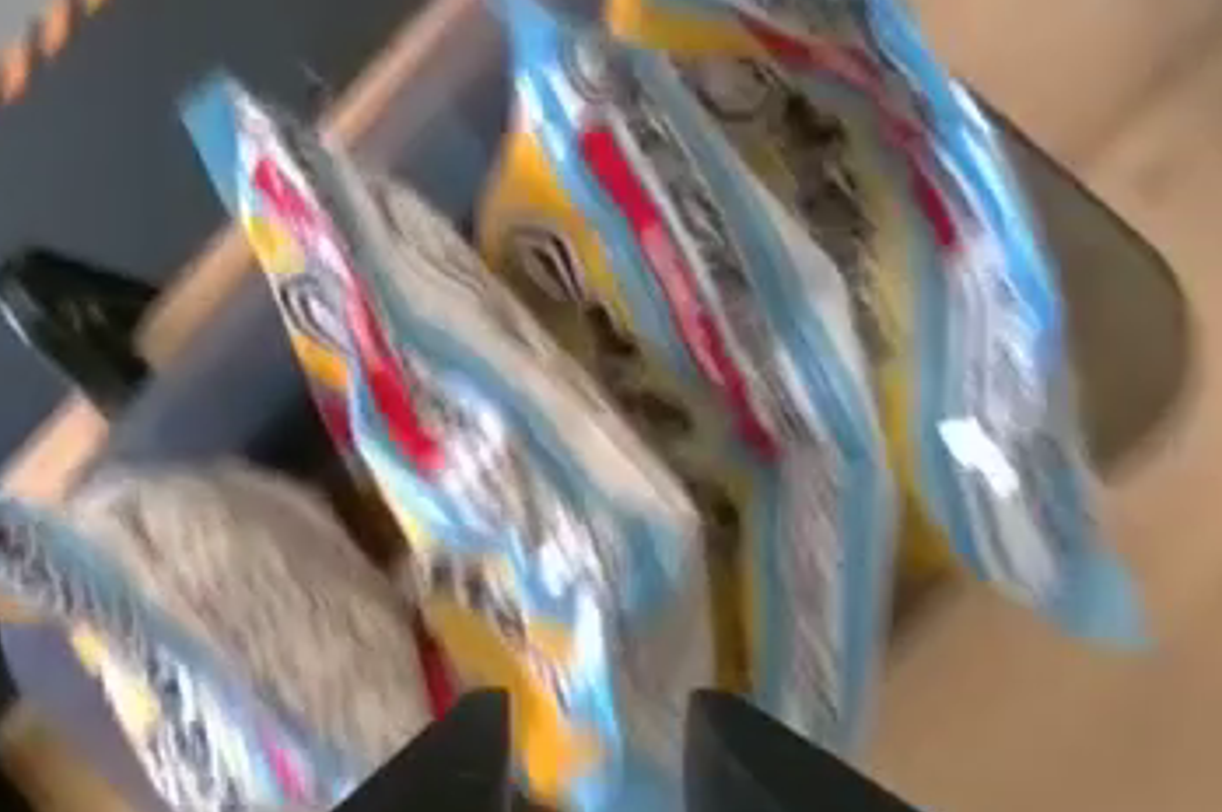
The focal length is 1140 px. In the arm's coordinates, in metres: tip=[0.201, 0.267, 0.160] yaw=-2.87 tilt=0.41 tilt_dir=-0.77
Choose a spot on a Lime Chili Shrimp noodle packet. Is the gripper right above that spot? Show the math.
Lime Chili Shrimp noodle packet: at (544, 509)
Going straight down, the gripper lands at: (647, 701)
Gap right in the picture ≈ -0.012 m
Gap up in the picture ≈ 0.024 m
Picture right, in the arm's axes = (cos(yaw), sin(yaw)) = (cos(-2.87), sin(-2.87)) = (-0.963, -0.268)
Picture up, in the arm's axes = (-sin(yaw), cos(yaw)) = (0.268, -0.963)
Move = gap right · picture right + gap up · picture up = -0.012 · (-0.963, -0.268) + 0.024 · (0.268, -0.963) = (0.018, -0.020) m
Goal = tip + move = (0.201, 0.267) + (0.018, -0.020) = (0.219, 0.247) m
Length of the move = √(0.018² + (-0.020)²) = 0.027 m
Lined up (within 0.02 m)? 0.027 ≥ 0.02, so no
